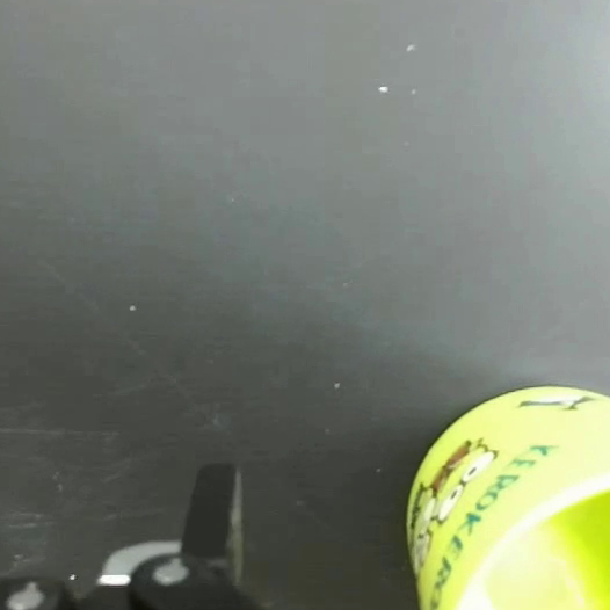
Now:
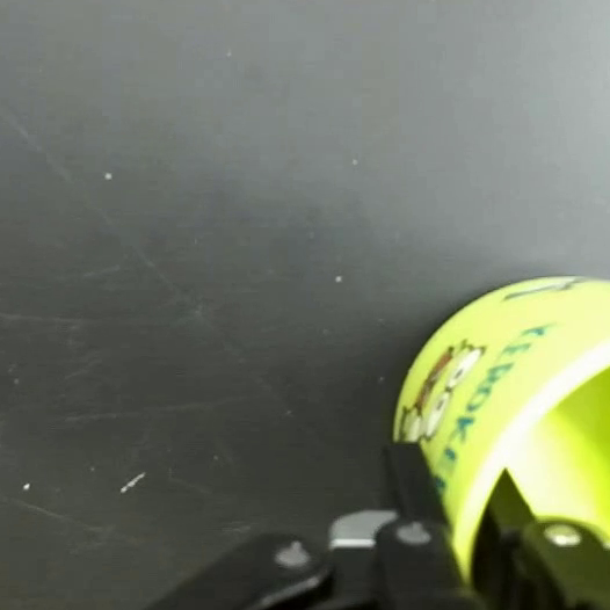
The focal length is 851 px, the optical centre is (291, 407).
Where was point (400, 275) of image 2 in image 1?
[392, 379]
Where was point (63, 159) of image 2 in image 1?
[93, 295]
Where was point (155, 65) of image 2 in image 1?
[169, 212]
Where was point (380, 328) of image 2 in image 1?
[378, 426]
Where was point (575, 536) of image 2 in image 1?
moved
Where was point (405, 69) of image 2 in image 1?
[386, 203]
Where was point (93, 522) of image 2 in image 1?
hidden
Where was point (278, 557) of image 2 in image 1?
on the gripper
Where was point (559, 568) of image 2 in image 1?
on the gripper
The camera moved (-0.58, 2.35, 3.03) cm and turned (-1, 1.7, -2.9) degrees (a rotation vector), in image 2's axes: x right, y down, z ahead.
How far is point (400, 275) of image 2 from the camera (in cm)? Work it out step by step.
Match in image 1: (392, 379)
Lens distortion: small
Without the rotation = (392, 379) rotated by (1, -1.7, 2.9) degrees = (368, 369)
Shift in y = 369 - 275 = 94 px
Pixels from centre = 369 - 407 = -38 px
Depth = (focal length * move down - pixels from centre * move ahead) / shift = (851 * 2.35 - (-38) * 3.03) / 94 = (1999.85 - (-115.14)) / 94 = 2114.99 / 94 = 22.5 cm
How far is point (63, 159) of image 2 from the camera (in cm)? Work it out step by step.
Match in image 1: (93, 295)
Lens distortion: small
Without the rotation = (93, 295) rotated by (1, -1.7, 2.9) degrees = (72, 268)
Shift in y = 268 - 159 = 109 px
Pixels from centre = 268 - 407 = -139 px
Depth = (focal length * move down - pixels from centre * move ahead) / shift = (851 * 2.35 - (-139) * 3.03) / 109 = (1999.85 - (-421.17)) / 109 = 2421.02 / 109 = 22.2 cm
